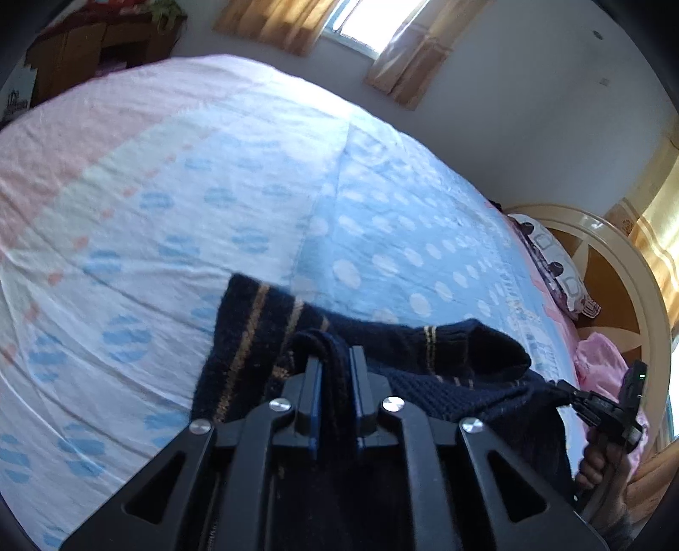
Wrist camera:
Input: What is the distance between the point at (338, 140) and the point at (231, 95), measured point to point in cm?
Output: 23.2
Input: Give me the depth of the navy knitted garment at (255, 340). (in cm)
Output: 12.3
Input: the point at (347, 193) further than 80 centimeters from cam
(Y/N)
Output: N
